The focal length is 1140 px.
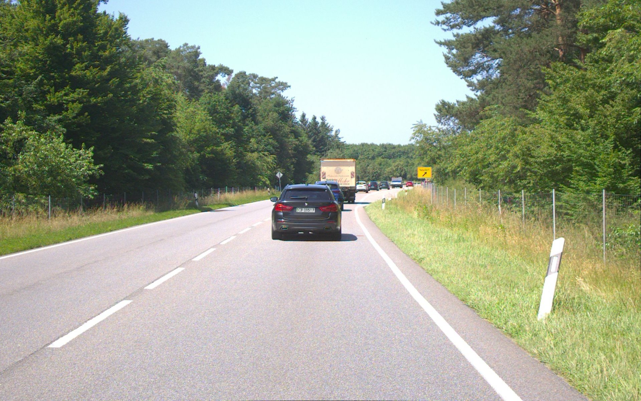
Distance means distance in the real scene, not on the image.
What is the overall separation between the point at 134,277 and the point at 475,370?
951cm

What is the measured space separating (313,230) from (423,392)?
67.7ft

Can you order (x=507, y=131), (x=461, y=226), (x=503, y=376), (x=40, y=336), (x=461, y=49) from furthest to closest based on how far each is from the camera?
(x=461, y=49) → (x=507, y=131) → (x=461, y=226) → (x=40, y=336) → (x=503, y=376)

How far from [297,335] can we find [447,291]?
5.04 meters

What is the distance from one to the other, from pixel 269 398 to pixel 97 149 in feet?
144

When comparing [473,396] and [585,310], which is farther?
[585,310]

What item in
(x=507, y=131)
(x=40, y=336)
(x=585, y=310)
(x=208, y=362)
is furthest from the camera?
(x=507, y=131)

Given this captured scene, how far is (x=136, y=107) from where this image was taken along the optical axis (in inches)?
2263

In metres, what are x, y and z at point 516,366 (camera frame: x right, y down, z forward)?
(1.65, 1.41, 9.56)

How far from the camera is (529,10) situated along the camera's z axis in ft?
190

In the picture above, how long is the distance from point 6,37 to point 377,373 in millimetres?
52348

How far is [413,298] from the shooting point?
15077 millimetres

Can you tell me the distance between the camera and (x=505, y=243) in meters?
24.8

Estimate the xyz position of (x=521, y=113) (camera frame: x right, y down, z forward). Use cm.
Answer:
(993, -403, 5588)

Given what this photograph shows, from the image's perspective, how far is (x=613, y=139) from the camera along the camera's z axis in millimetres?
35326

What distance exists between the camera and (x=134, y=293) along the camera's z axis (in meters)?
15.5

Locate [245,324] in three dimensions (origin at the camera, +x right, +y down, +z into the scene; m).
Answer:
(-0.78, 1.37, 12.32)

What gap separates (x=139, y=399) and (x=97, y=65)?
169 ft

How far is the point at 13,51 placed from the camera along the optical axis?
184 ft

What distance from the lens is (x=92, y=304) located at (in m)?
14.1

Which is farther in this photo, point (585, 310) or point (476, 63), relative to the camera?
point (476, 63)

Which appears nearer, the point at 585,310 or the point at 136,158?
the point at 585,310

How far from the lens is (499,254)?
76.1ft
